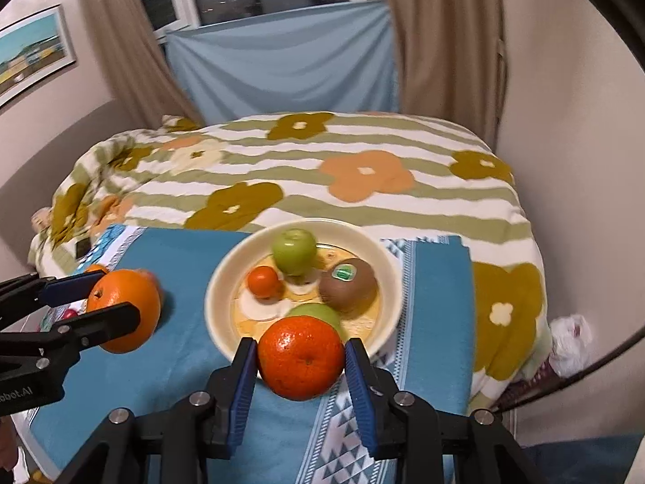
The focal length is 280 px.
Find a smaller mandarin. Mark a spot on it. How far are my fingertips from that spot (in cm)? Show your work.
Where the fingertips would meet: at (301, 353), depth ≈ 12.9 cm
Smaller mandarin: at (301, 364), depth ≈ 10.6 cm
Ahead = object depth − fingertip depth = 10.6 − 12.9 = -2.3 cm
Right of the fingertips ≈ 0.0 cm
Down from the fingertips ≈ -0.2 cm
Straight-line distance = √(ahead² + right² + down²) = √((-2.3)² + 0.0² + (-0.2)²) = 2.3 cm
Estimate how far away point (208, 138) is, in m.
1.113
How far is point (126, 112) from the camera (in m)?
1.305
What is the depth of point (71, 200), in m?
0.839
